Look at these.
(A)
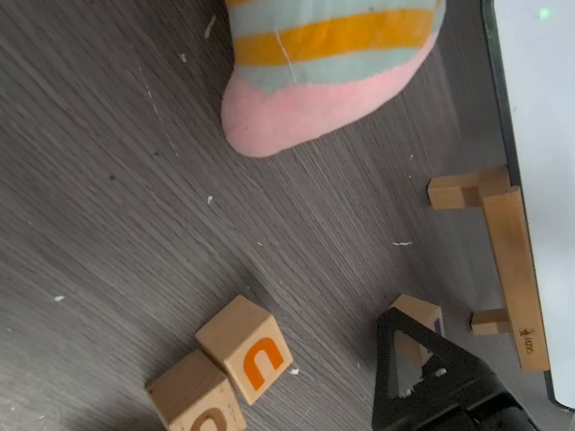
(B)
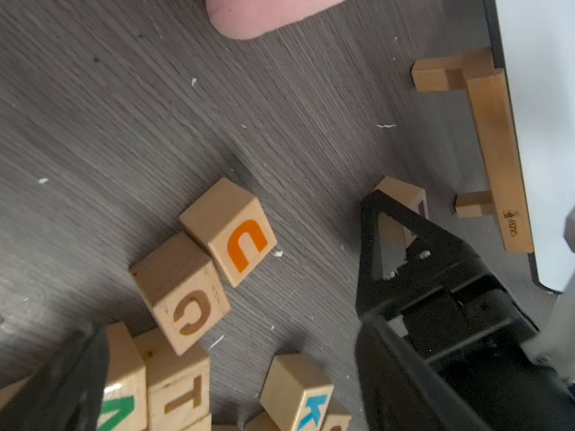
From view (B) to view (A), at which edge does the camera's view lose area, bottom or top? bottom
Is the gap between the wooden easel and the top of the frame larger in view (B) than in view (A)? no
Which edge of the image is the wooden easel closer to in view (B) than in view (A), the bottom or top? top
